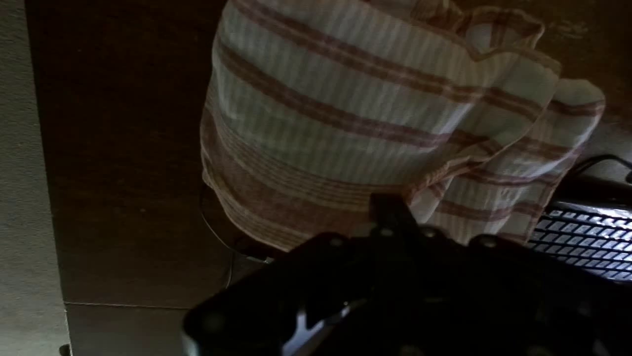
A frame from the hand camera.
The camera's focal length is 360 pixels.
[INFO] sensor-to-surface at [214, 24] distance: 9.0 inches
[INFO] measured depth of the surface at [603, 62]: 11.6 inches
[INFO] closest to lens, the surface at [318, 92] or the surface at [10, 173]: The surface at [318, 92]
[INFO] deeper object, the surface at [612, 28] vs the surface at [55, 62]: The surface at [612, 28]
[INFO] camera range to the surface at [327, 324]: 4.5 inches
